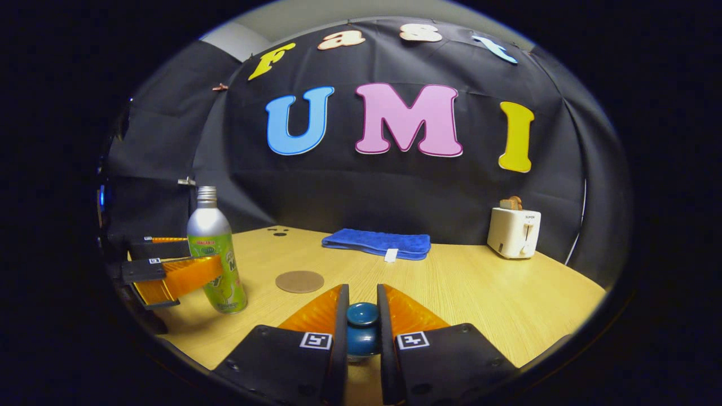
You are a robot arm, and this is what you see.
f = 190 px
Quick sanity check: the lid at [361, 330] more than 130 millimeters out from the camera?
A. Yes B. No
B.
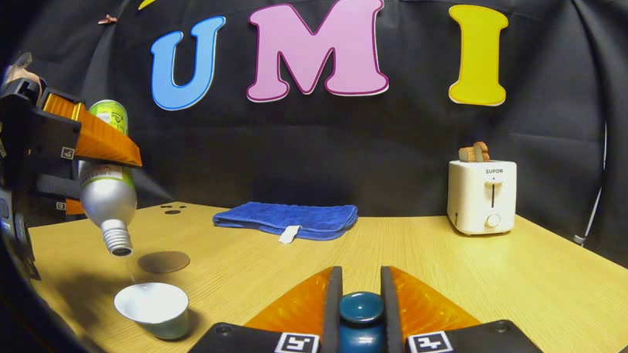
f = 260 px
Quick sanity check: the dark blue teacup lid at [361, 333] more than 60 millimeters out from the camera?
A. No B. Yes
B.
